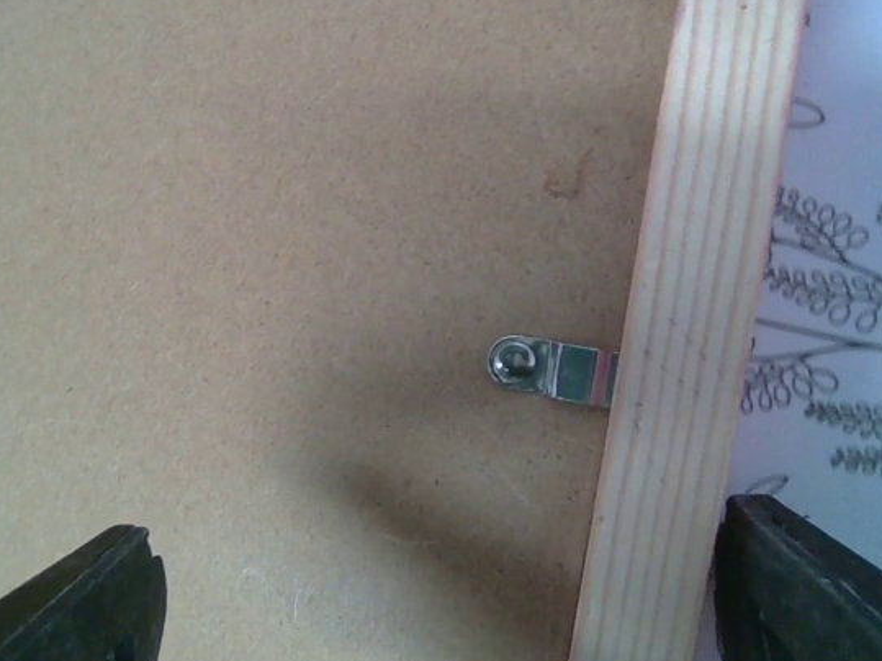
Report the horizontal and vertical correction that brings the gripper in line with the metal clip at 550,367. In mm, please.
right 22 / up 17
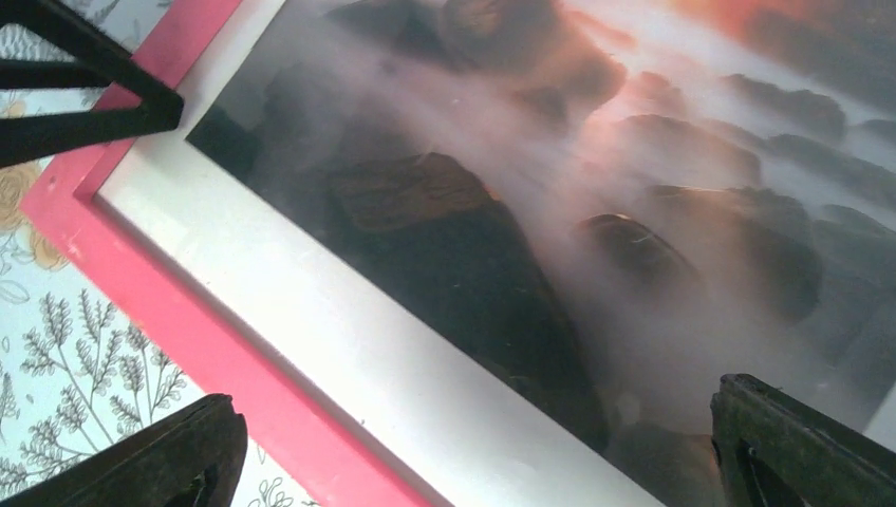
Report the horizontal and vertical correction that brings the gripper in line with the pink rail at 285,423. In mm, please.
left 61 / down 48
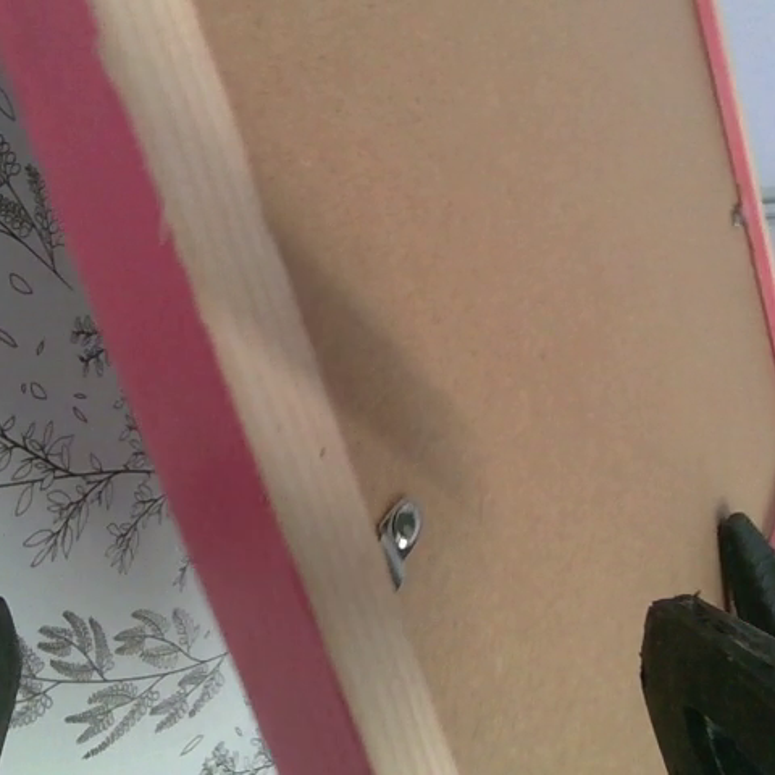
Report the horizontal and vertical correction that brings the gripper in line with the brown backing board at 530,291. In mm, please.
right 45 / up 25
